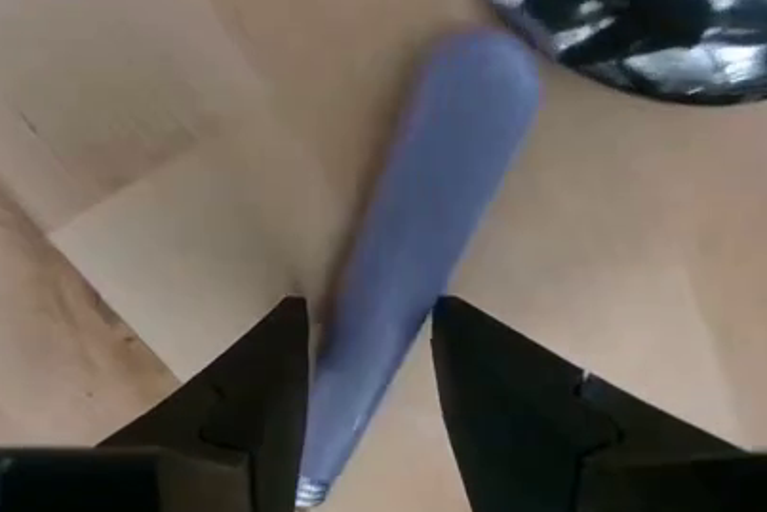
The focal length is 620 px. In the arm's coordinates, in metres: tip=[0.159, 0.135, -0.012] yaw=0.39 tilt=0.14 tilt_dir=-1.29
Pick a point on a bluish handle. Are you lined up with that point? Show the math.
Bluish handle: at (412, 248)
Going straight down, the gripper lands at: (380, 317)
Offset right in the picture ≈ 0.004 m
Offset up in the picture ≈ 0.016 m
Picture right, in the arm's axes = (cos(yaw), sin(yaw)) = (cos(0.39), sin(0.39)) = (0.925, 0.380)
Picture up, in the arm's axes = (-sin(yaw), cos(yaw)) = (-0.380, 0.925)
Move = offset right × picture right + offset up × picture up = 0.004 × (0.925, 0.380) + 0.016 × (-0.380, 0.925) = (-0.002, 0.016) m
Goal = tip + move = (0.159, 0.135) + (-0.002, 0.016) = (0.157, 0.151) m
Distance to move = √((-0.002)² + 0.016²) = 0.016 m
Lined up (within 0.02 m)? 0.016 < 0.02, so yes
